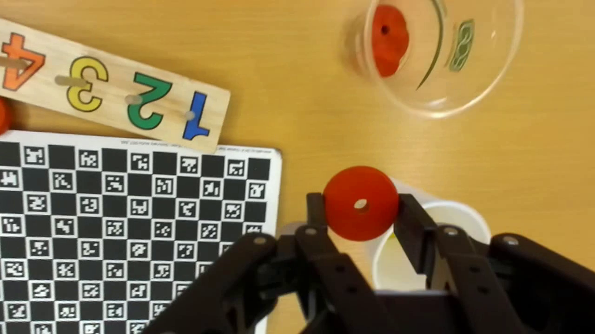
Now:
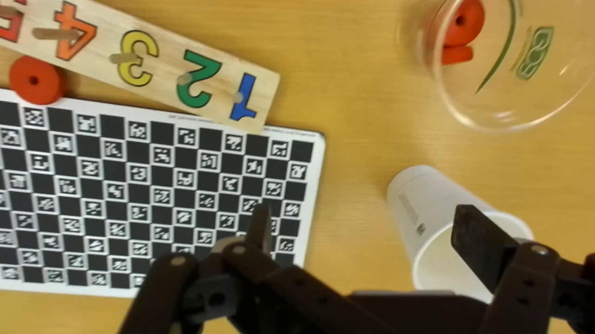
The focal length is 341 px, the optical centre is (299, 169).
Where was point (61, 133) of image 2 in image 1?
[6, 168]
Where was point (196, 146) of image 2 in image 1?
[150, 171]
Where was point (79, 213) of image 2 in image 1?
[23, 255]
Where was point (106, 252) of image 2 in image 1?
[52, 298]
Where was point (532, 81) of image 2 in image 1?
[463, 71]
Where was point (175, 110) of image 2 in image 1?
[127, 135]
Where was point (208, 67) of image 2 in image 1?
[158, 88]
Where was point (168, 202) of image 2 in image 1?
[121, 235]
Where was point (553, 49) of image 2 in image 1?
[476, 40]
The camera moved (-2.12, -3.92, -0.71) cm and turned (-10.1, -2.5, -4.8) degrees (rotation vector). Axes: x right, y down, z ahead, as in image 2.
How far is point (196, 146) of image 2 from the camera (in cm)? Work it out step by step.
Match in image 1: (150, 171)
Lens distortion: small
Without the rotation = (150, 171) rotated by (10.1, 2.5, 4.8) degrees = (168, 99)
Parallax in y = 99 - 146 = -47 px
Pixels from centre = 99 - 169 = -70 px
Depth = (focal length * move down - pixels from centre * move ahead) / parallax = (341 * (-3.92) - (-70) * (-0.71)) / (-47) = (-1336.72 - 49.7) / (-47) = -1386.42 / (-47) = 29.5 cm
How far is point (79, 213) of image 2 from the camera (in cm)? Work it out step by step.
Match in image 1: (23, 255)
Lens distortion: small
Without the rotation = (23, 255) rotated by (10.1, 2.5, 4.8) degrees = (49, 170)
Parallax in y = 170 - 213 = -43 px
Pixels from centre = 170 - 169 = 1 px
Depth = (focal length * move down - pixels from centre * move ahead) / parallax = (341 * (-3.92) - 1 * (-0.71)) / (-43) = (-1336.72 - (-0.71)) / (-43) = -1336.01 / (-43) = 31.1 cm
